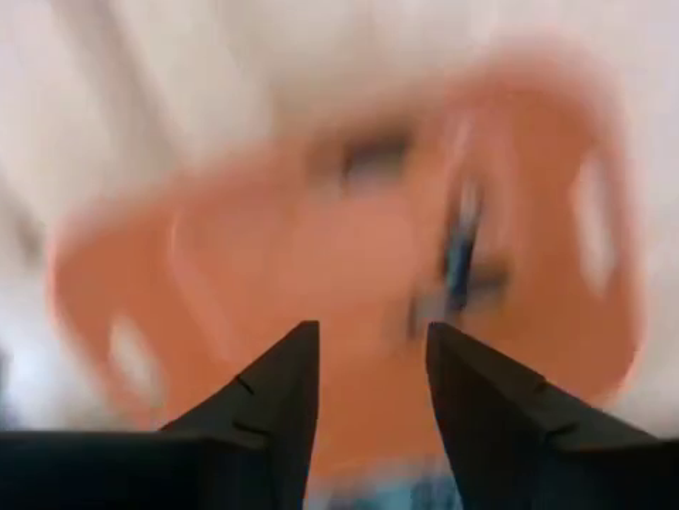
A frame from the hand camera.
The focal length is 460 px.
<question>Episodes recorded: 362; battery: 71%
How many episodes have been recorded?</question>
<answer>So far, 362 episodes have been recorded.</answer>
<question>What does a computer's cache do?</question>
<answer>It keeps frequently used data close at hand so it can be accessed faster.</answer>
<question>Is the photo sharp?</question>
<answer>No, the scene beyond the gripper is very blurry.</answer>
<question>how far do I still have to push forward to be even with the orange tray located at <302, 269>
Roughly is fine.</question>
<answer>around 13 cm</answer>
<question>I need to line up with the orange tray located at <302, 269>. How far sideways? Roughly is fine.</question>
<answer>3 cm to the left</answer>
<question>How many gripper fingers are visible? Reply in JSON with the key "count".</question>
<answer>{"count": 2}</answer>
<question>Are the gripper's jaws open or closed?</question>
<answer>The jaws are open, with a gap between them.</answer>
